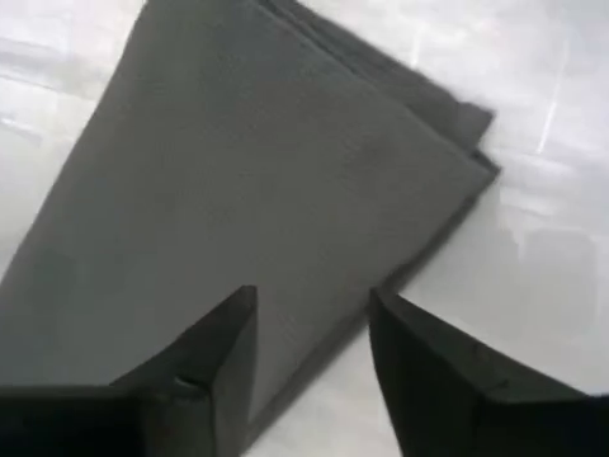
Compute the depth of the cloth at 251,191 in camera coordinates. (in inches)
roughly 7.7 in
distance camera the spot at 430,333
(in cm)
roughly 7.9 cm
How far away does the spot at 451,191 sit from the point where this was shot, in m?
roughly 0.165 m
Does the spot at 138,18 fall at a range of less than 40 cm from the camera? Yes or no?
yes
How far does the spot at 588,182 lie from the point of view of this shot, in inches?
roughly 6.1 in
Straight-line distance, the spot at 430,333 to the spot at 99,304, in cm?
roughly 21.0 cm
